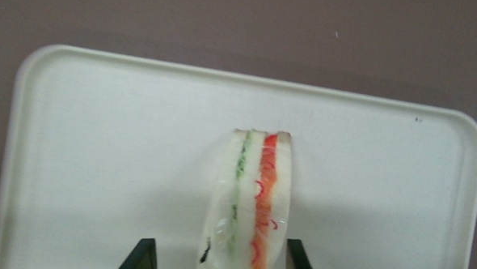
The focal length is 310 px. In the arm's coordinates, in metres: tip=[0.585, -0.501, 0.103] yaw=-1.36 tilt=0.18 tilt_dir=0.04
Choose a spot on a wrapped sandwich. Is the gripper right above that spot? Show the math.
Wrapped sandwich: at (249, 230)
Spot straight below the gripper: (225, 232)
Error right in the image ≈ 0.015 m
Error up in the image ≈ 0.002 m
Image right, in the arm's axes = (cos(yaw), sin(yaw)) = (cos(-1.36), sin(-1.36)) = (0.209, -0.978)
Image up, in the arm's axes = (-sin(yaw), cos(yaw)) = (0.978, 0.209)
Move = error right × image right + error up × image up = 0.015 × (0.209, -0.978) + 0.002 × (0.978, 0.209) = (0.005, -0.014) m
Target = tip + move = (0.585, -0.501) + (0.005, -0.014) = (0.590, -0.515) m
Distance to move = √(0.005² + (-0.014)²) = 0.015 m
Lined up (within 0.02 m)? 0.015 < 0.02, so yes
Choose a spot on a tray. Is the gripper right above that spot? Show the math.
Tray: at (107, 155)
Spot straight below the gripper: (225, 232)
Error right in the image ≈ -0.098 m
Error up in the image ≈ 0.051 m
Image right, in the arm's axes = (cos(yaw), sin(yaw)) = (cos(-1.36), sin(-1.36)) = (0.209, -0.978)
Image up, in the arm's axes = (-sin(yaw), cos(yaw)) = (0.978, 0.209)
Move = error right × image right + error up × image up = -0.098 × (0.209, -0.978) + 0.051 × (0.978, 0.209) = (0.029, 0.107) m
Target = tip + move = (0.585, -0.501) + (0.029, 0.107) = (0.614, -0.394) m
Distance to move = √(0.029² + 0.107²) = 0.111 m
Lined up (within 0.02 m)? 0.111 ≥ 0.02, so no
